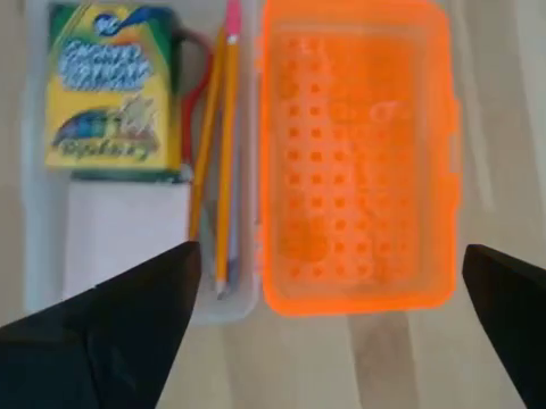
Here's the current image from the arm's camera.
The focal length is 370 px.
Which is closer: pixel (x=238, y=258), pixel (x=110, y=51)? Pixel (x=110, y=51), it seems.
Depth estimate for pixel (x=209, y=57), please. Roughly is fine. The depth is 262 mm.
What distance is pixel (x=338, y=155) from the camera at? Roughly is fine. Somewhere near 277 mm.
